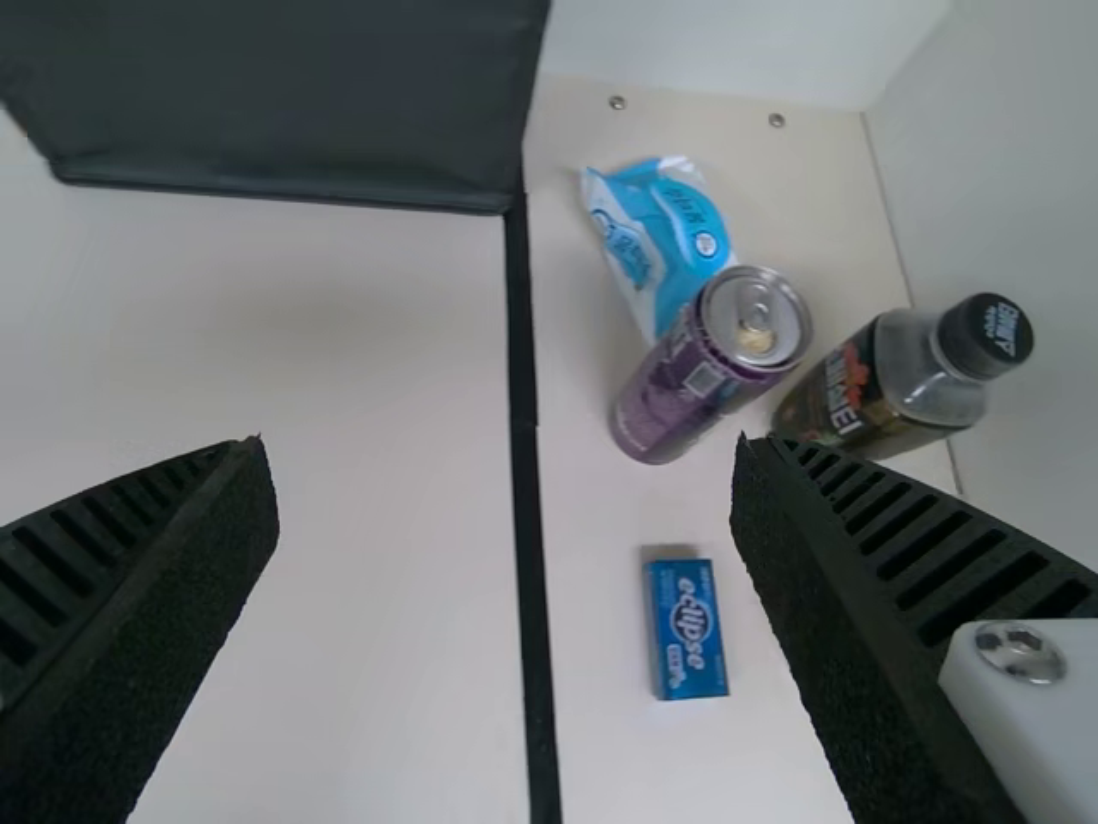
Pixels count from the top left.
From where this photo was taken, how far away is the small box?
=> In this image, the depth of the small box is roughly 382 mm.
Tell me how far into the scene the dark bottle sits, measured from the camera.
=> From the viewpoint of this photo, the dark bottle is 348 mm away.
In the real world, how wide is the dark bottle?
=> The real-world width of the dark bottle is close to 73 mm.
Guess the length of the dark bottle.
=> A ruler laid along the dark bottle would read about 160 mm.
